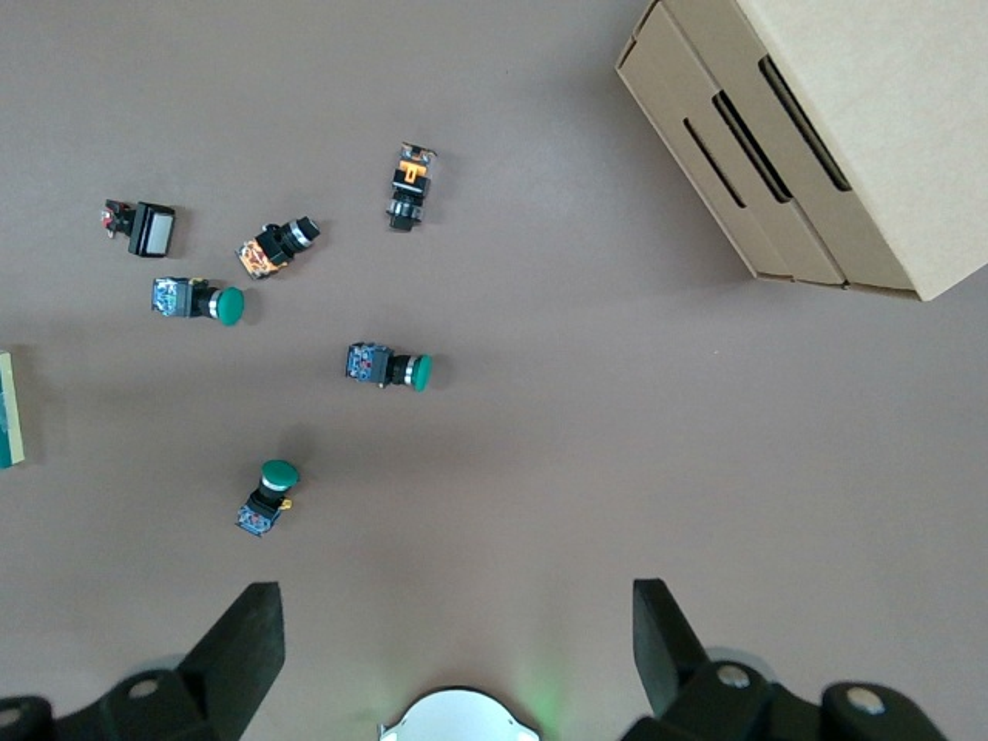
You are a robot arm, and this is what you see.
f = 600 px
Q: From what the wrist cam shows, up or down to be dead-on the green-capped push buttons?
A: up
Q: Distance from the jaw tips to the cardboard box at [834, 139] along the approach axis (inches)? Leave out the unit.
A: 6.9
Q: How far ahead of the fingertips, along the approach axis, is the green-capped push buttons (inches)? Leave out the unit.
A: 17.0
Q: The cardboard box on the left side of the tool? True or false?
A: false
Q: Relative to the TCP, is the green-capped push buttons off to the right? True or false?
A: false
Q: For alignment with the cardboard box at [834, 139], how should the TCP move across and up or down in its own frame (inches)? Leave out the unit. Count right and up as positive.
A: [7.7, 6.6]
